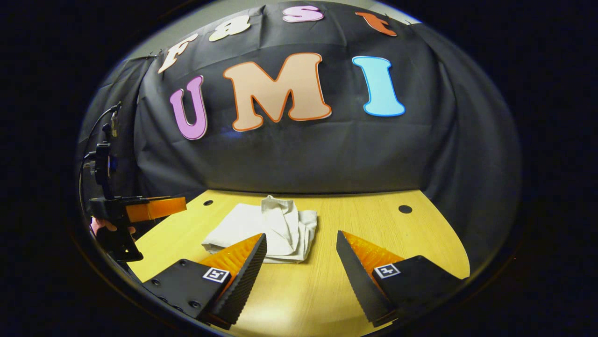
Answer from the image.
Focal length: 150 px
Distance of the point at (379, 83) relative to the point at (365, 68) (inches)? around 3.1 inches
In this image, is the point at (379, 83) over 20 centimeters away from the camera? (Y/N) Y
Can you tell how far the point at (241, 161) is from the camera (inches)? around 24.1 inches
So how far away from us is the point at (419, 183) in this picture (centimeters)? around 50.8 centimeters
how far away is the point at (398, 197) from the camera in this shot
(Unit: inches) around 20.0 inches
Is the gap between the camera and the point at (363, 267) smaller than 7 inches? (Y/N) Y
